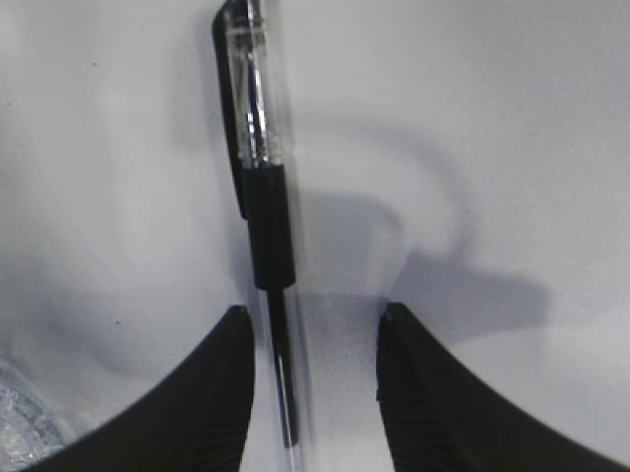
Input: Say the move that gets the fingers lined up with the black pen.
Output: left 1.4 centimeters and up 4.8 centimeters
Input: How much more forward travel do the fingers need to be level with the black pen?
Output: roughly 1.1 centimeters
